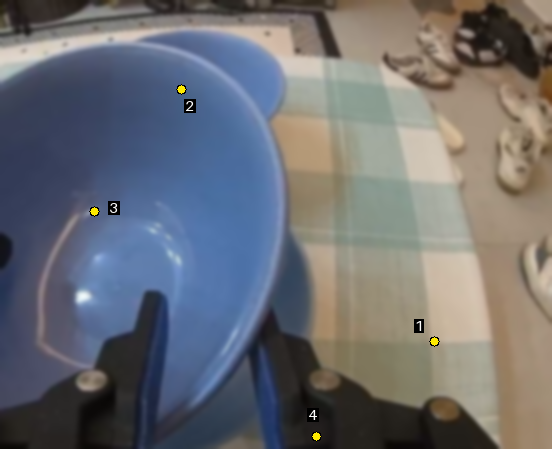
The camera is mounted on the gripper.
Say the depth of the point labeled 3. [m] 0.197 m
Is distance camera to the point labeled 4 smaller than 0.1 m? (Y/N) Y
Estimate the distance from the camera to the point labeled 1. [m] 0.317 m
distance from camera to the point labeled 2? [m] 0.162 m
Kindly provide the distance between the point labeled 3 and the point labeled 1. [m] 0.285 m
